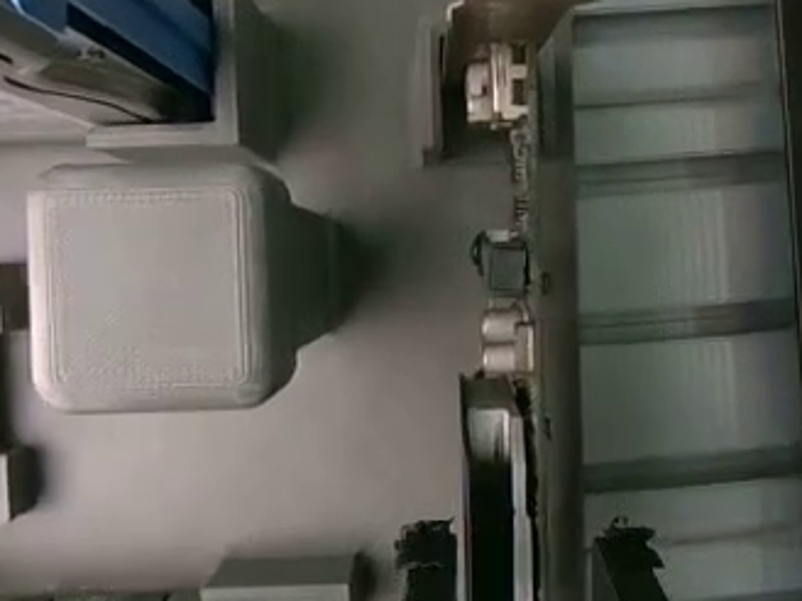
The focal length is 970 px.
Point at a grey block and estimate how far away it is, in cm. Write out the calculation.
Pixel: (294, 582)
Edge pixels: (201, 587), (360, 587)
Apparent span = 360 - 201 = 159 px
Physical span ≈ 3.9 cm
Depth = focal length × physical span / apparent span = 970 × 3.9 / 159 = 23.8 cm
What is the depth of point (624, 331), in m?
0.26
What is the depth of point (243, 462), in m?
0.25
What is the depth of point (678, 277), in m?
0.26
